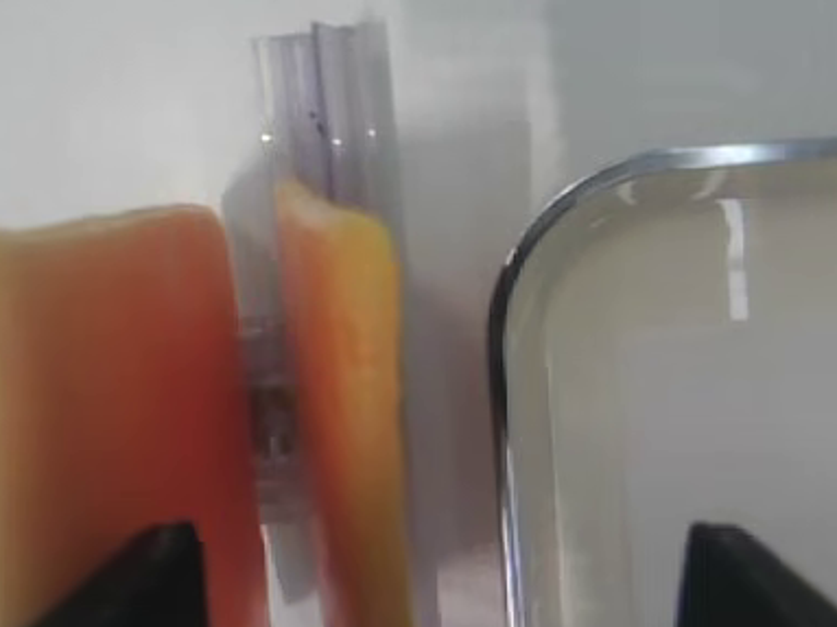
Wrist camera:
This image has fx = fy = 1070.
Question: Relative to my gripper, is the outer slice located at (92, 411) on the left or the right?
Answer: left

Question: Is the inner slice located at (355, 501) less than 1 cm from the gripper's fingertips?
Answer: No.

